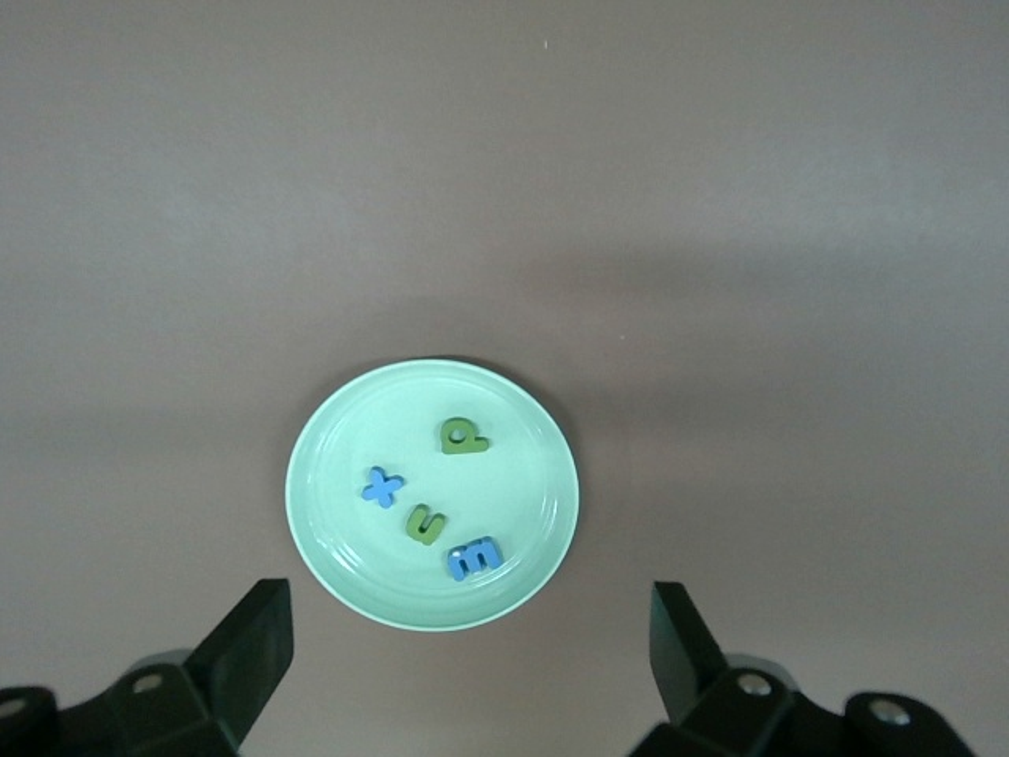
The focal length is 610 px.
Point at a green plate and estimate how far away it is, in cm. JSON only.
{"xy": [390, 429], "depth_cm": 42.9}
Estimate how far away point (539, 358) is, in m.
0.427
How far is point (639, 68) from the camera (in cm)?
38.9
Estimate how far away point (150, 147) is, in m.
0.384
